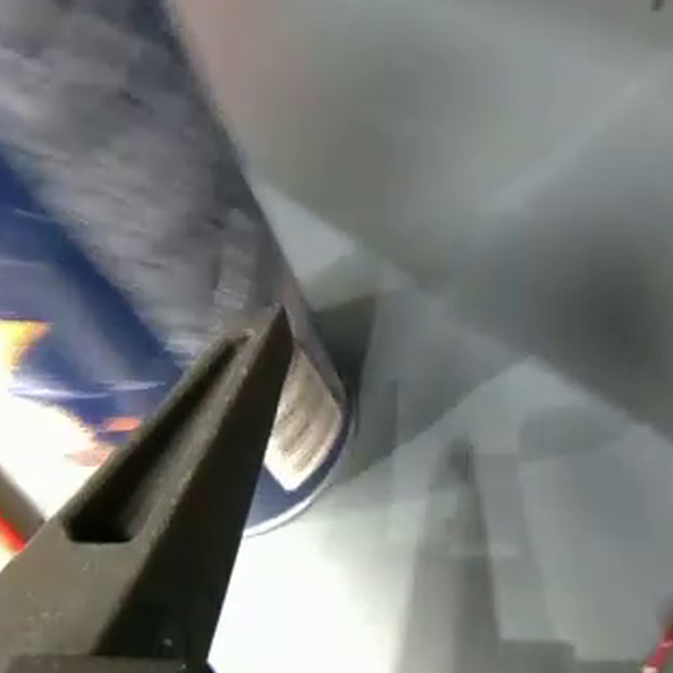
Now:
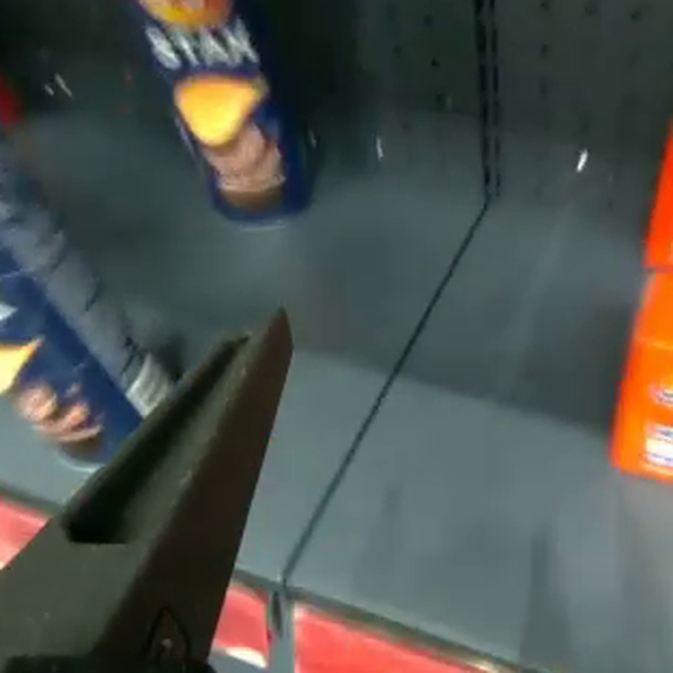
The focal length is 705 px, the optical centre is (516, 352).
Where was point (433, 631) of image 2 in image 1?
out of view
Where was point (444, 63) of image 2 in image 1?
out of view
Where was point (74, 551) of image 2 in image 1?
on the gripper
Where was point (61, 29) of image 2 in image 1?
out of view
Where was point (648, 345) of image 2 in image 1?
out of view
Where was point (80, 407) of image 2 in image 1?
hidden
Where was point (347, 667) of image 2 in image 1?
out of view
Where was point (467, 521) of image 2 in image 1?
out of view
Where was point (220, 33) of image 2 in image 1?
out of view
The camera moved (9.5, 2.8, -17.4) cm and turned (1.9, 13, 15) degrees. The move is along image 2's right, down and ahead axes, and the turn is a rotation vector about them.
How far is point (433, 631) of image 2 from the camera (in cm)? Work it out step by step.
Same point in image 1: out of view, so can't triangulate
Estimated depth ≈ 29.9 cm
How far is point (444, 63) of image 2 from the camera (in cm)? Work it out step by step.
Same point in image 1: out of view, so can't triangulate
Estimated depth ≈ 40.9 cm
